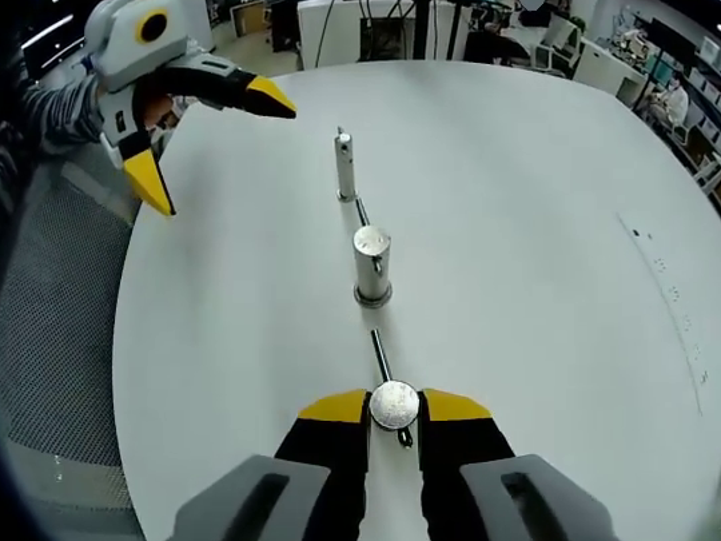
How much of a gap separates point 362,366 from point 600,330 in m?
0.200

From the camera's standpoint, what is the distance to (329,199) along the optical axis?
247mm

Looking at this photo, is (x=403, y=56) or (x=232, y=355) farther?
(x=403, y=56)

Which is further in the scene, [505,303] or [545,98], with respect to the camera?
[545,98]

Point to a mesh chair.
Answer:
(48, 302)

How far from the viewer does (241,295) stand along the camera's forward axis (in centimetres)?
20.3

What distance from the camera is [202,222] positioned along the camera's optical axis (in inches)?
9.54

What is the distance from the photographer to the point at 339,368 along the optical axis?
0.175m

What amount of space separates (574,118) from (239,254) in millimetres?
574

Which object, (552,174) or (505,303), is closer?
(505,303)

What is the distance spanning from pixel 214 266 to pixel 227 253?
16 millimetres

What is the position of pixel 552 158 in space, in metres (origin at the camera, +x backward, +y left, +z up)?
(-0.281, -0.243, 0.144)

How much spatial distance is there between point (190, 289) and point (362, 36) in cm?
191.1

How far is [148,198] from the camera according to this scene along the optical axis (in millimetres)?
125

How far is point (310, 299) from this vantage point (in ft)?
0.653

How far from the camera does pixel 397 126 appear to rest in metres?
0.306

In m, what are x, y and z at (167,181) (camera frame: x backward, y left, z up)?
(-0.284, 0.245, 0.110)

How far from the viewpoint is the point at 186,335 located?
0.187 meters
